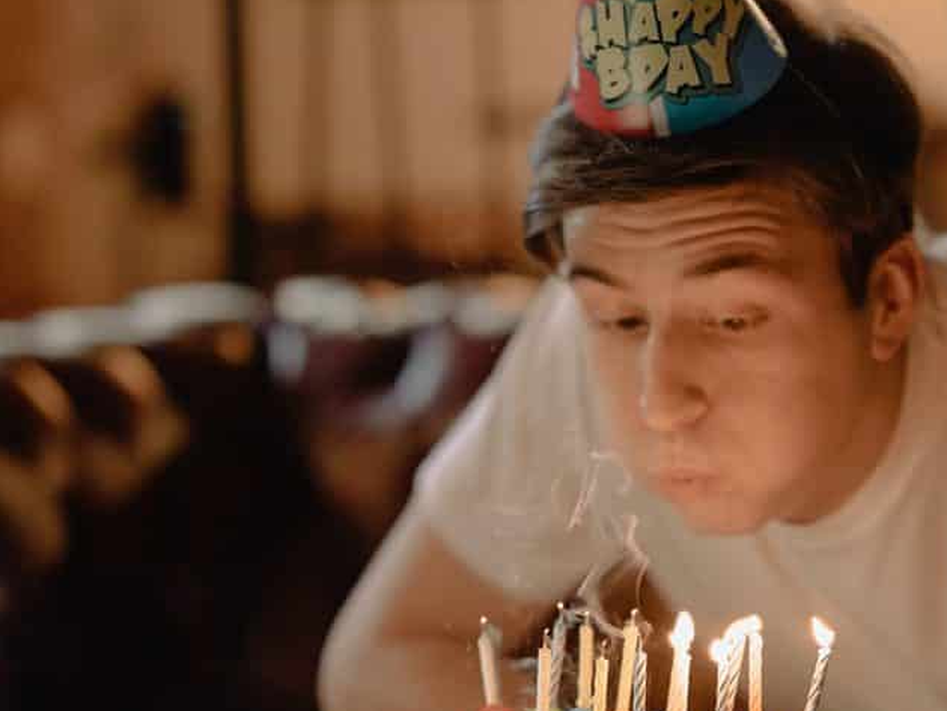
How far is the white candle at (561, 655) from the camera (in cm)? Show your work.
Edge pixels: (563, 602), (559, 707)
True span ≈ 6.5 cm
Apparent span = √((563 − 559)² + (707 − 602)²) = 105 px
Focal length ≈ 2260 px
Distance = focal length × true span / apparent span = 2260 × 6.5 / 105 = 139.9 cm
